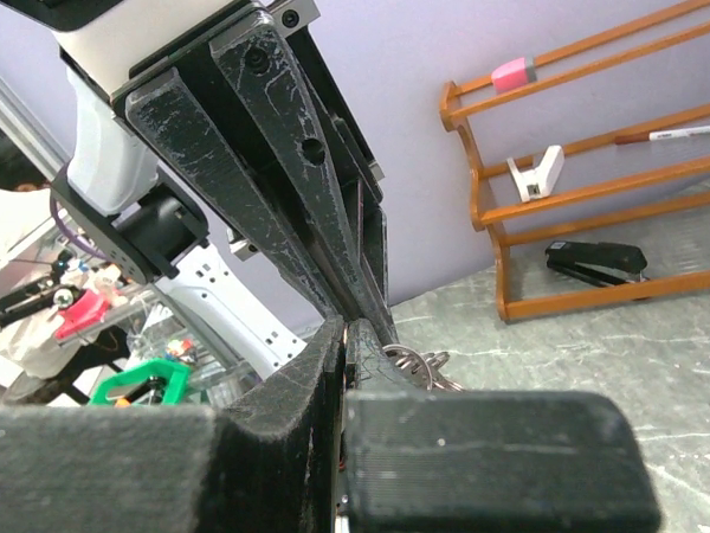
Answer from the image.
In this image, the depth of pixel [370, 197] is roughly 20.8 cm.
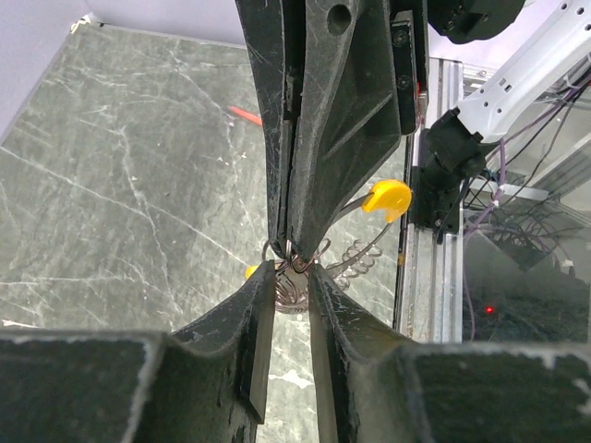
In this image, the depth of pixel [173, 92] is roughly 68.6 cm.
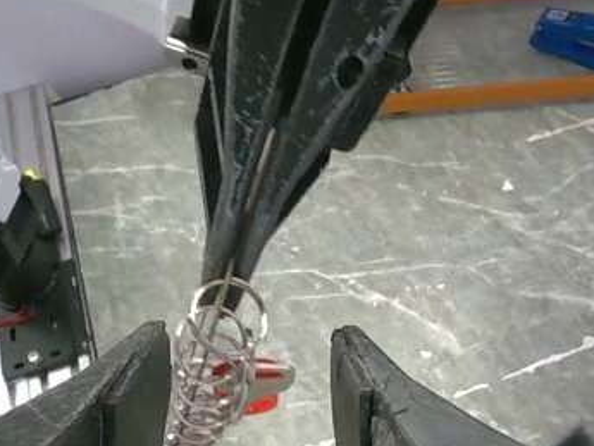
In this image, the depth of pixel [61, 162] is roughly 76.8 cm.
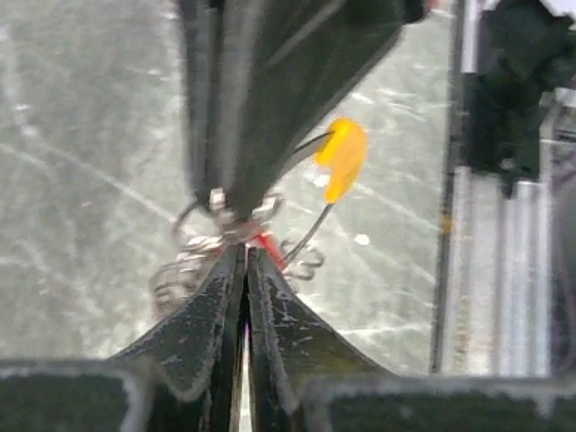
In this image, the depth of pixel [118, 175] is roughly 57.9 cm.
